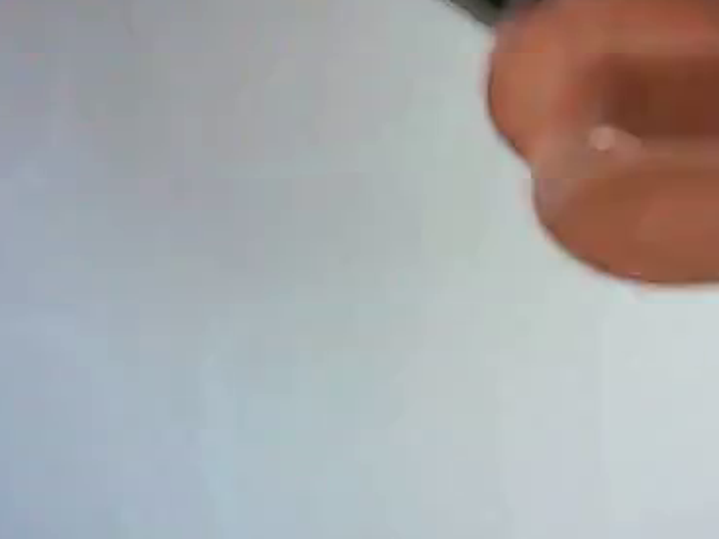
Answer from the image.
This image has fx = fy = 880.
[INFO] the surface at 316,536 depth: 30.4 centimetres
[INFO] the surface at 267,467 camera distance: 30.6 centimetres
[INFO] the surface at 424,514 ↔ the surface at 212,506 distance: 7.1 centimetres
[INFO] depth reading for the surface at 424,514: 30.4 centimetres
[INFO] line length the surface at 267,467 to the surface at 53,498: 6.9 centimetres
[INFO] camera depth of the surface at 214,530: 30.5 centimetres
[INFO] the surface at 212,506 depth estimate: 30.5 centimetres
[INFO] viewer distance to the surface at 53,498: 30.7 centimetres
